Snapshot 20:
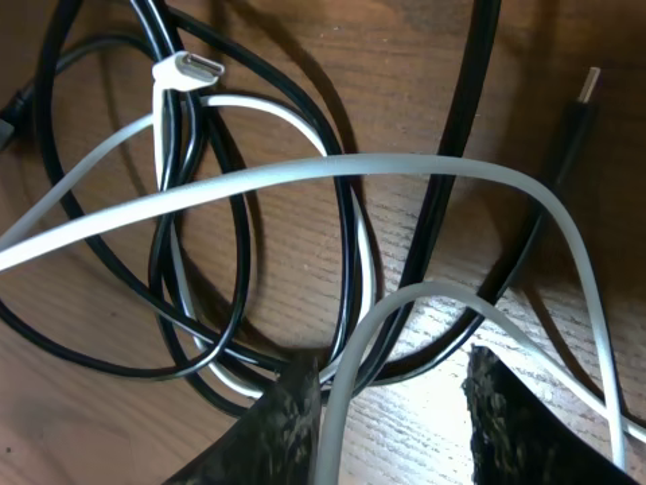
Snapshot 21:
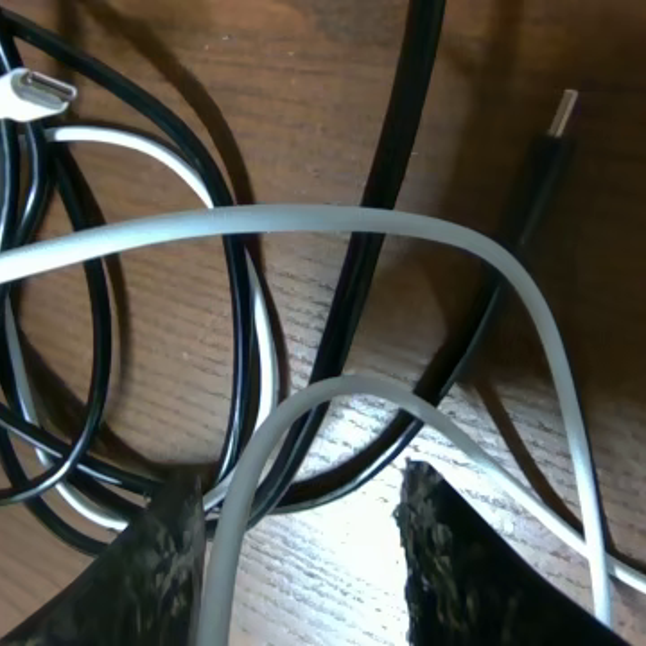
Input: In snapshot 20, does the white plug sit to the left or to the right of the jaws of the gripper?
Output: left
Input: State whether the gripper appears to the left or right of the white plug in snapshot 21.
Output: right
